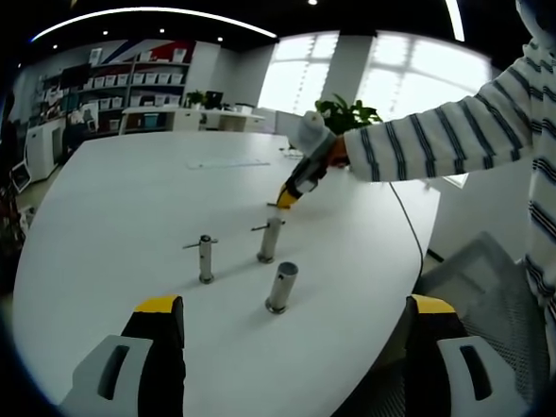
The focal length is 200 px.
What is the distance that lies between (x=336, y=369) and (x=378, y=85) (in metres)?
3.011

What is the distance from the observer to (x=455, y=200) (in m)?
1.619

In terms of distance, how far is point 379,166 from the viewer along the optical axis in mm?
294

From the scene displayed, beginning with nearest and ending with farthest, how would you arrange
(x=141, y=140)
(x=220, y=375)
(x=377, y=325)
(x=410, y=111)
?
1. (x=220, y=375)
2. (x=377, y=325)
3. (x=141, y=140)
4. (x=410, y=111)

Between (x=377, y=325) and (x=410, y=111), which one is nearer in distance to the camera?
(x=377, y=325)

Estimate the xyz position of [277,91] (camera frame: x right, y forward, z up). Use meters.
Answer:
(-0.054, 3.647, 2.434)

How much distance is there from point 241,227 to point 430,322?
0.305 meters

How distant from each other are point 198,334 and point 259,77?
4979 millimetres

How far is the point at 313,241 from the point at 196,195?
0.253 m

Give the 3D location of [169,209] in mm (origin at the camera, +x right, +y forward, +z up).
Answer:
(-198, 327, -2)

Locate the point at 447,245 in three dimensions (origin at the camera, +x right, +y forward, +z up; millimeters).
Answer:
(2008, 1716, -438)

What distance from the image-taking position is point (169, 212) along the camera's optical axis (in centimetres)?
32.0

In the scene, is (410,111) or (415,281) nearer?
(415,281)

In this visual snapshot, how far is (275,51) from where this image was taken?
11.374 feet

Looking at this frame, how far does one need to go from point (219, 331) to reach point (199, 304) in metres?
0.040

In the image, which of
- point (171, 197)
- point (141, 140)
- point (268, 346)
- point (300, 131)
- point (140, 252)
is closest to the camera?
point (268, 346)

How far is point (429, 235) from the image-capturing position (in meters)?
0.494

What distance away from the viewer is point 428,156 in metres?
0.235

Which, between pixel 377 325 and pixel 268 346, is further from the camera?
pixel 377 325

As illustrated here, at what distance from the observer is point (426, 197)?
977mm

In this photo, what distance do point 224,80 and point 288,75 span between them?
2.338m

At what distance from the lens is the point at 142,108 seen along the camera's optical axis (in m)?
2.309

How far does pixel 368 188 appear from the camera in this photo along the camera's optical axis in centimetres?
74.9
